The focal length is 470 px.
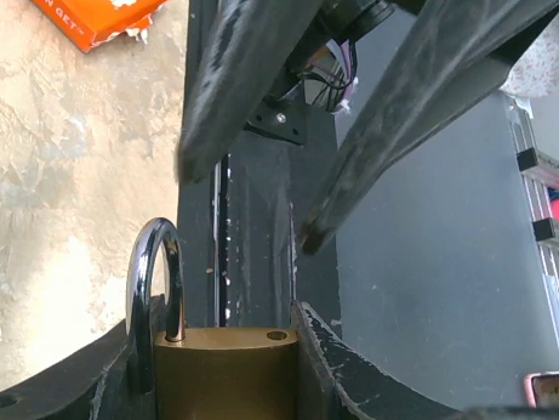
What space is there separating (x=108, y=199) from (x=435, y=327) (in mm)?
343

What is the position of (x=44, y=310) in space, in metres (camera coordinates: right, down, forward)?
(-0.138, 0.059, 0.267)

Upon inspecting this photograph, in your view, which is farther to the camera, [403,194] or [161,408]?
[403,194]

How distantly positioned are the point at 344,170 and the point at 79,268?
24.9cm

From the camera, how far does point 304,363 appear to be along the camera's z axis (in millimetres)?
92

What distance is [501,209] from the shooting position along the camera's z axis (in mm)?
656

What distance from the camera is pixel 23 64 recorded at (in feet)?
1.015

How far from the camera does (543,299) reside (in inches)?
25.59

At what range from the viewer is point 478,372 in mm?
502

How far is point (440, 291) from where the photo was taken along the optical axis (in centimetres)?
50.5

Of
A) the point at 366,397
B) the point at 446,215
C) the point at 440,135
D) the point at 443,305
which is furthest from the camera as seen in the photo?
the point at 440,135

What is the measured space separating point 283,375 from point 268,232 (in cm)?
27.1

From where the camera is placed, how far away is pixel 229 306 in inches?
13.53

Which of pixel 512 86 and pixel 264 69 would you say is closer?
pixel 264 69

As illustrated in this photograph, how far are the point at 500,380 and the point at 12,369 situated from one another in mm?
487

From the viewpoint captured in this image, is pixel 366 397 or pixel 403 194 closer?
pixel 366 397

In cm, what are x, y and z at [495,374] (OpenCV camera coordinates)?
(23.6, 18.0, 52.0)

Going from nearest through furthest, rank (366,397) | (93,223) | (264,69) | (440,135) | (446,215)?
(366,397)
(264,69)
(93,223)
(446,215)
(440,135)

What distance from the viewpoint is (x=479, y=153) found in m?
0.666

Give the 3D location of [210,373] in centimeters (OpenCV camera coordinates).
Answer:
(-1.7, 4.0, 11.4)

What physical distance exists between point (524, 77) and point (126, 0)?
647 mm

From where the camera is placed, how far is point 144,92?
363mm

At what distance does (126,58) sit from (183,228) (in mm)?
140
